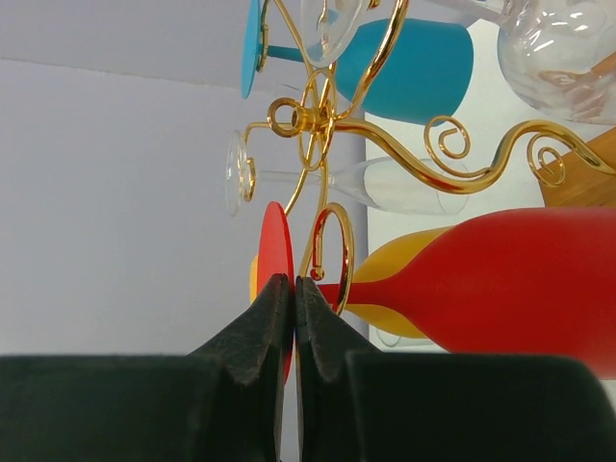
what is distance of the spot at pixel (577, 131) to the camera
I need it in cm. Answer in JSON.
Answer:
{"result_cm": 42.7}
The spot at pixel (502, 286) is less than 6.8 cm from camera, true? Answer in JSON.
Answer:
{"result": false}
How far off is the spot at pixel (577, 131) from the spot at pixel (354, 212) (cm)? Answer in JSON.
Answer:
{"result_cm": 45.3}
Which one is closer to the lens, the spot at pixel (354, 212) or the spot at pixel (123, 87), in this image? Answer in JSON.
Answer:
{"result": "spot at pixel (123, 87)"}
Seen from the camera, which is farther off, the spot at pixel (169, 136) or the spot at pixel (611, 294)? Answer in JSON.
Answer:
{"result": "spot at pixel (169, 136)"}
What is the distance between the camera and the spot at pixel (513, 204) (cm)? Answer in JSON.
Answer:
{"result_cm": 49.9}
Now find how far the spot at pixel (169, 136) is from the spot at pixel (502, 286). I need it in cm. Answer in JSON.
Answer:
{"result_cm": 66.6}
